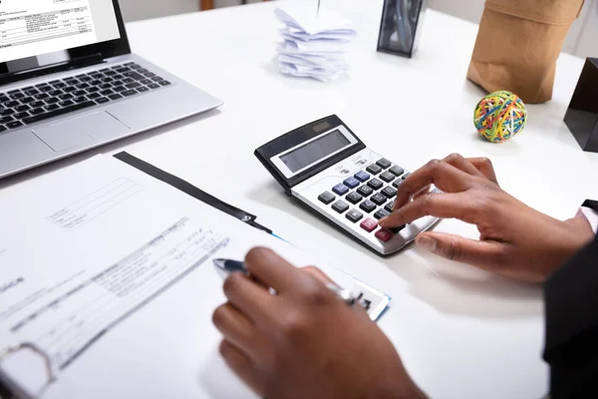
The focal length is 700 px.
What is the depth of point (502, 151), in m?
0.79
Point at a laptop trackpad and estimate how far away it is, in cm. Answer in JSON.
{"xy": [81, 131], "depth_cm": 70.8}
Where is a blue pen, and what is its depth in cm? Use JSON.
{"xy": [241, 267], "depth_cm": 54.9}
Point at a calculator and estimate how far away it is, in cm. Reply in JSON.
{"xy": [341, 181], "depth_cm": 66.9}
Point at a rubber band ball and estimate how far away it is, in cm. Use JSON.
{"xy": [500, 116], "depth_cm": 78.5}
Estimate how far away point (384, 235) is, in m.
0.62
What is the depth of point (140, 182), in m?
0.65
